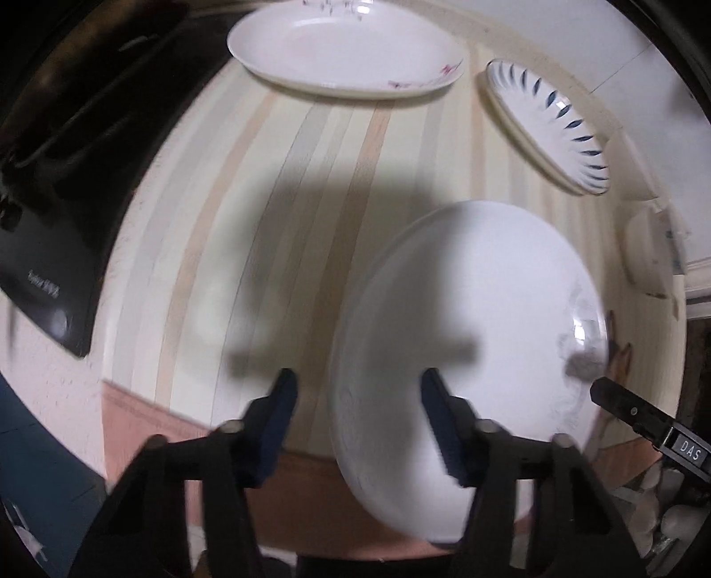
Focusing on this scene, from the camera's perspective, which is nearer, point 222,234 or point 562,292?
point 222,234

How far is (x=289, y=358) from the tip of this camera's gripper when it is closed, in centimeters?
5.0

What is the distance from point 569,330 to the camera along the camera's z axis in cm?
18.6

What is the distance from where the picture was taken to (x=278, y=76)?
162 mm

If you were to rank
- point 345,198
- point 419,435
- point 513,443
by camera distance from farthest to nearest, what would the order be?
point 345,198 → point 419,435 → point 513,443

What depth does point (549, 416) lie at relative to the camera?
0.577 feet

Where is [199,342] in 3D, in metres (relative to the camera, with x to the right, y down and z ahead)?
(-0.100, 0.025, 0.150)

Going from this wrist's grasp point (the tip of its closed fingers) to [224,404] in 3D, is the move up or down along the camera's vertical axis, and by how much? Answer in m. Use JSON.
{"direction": "down", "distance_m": 0.029}

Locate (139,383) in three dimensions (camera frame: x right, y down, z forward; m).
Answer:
(-0.151, 0.056, 0.138)

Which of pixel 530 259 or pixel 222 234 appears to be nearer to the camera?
pixel 222 234

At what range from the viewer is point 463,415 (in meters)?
0.081

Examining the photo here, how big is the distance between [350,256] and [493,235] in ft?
0.352

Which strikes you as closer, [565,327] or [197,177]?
[197,177]

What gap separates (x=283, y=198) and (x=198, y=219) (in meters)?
0.062

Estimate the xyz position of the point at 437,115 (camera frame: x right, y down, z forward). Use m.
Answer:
(0.075, -0.177, 0.205)

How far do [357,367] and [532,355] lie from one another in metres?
0.147

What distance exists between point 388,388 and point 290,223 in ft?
0.396

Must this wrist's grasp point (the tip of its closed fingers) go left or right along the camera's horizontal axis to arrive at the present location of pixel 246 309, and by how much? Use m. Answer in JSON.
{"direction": "left", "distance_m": 0.068}

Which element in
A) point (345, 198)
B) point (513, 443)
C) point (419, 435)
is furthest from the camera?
point (345, 198)

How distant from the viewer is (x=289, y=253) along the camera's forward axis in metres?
0.167

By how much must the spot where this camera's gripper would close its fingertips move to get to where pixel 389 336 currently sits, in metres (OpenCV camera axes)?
(0.019, -0.015, 0.029)

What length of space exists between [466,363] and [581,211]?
24.2 cm

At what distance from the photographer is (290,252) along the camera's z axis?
168 mm

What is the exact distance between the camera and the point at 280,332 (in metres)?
0.160

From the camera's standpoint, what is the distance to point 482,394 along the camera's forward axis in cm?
17.5

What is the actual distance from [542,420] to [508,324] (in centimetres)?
9.3

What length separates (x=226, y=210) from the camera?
164 mm
